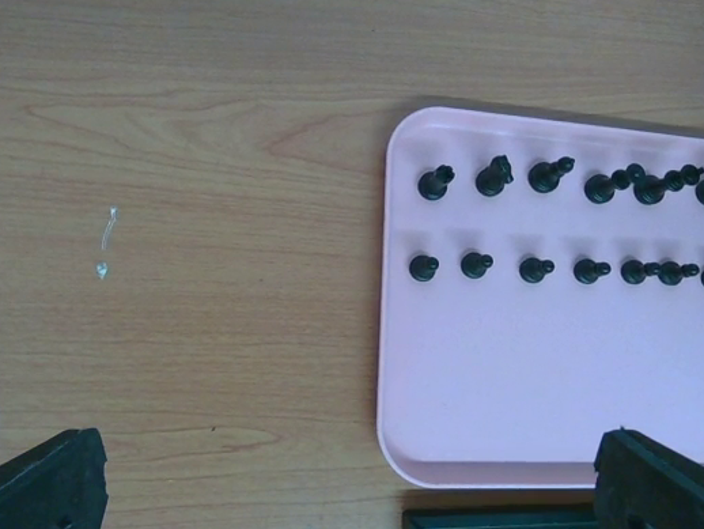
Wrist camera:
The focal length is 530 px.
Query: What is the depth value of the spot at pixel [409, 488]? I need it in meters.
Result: 0.299
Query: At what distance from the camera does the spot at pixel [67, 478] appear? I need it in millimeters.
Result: 82
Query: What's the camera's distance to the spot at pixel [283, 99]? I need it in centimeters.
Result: 31.9
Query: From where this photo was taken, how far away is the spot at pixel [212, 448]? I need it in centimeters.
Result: 28.4
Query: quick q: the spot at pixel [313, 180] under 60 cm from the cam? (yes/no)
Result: Yes
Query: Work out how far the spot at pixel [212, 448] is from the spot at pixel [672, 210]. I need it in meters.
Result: 0.324
